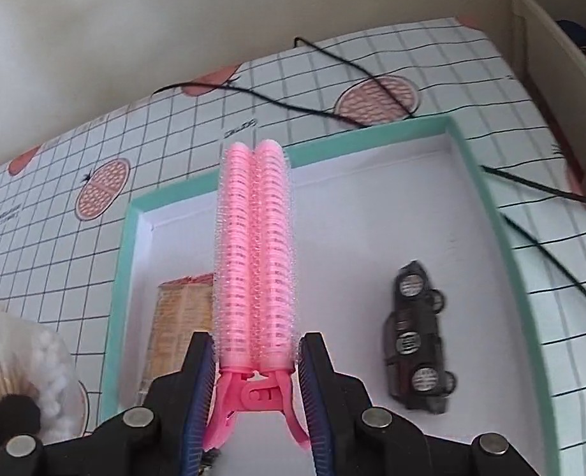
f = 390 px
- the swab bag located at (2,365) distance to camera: 113 millimetres.
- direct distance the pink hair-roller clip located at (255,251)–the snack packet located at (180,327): 109 millimetres.
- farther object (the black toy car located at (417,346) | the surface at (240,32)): The surface at (240,32).
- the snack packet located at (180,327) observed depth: 209 millimetres.
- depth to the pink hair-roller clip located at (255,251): 123 millimetres.
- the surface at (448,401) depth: 173 millimetres.
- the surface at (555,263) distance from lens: 189 millimetres.
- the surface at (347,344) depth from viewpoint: 203 millimetres.
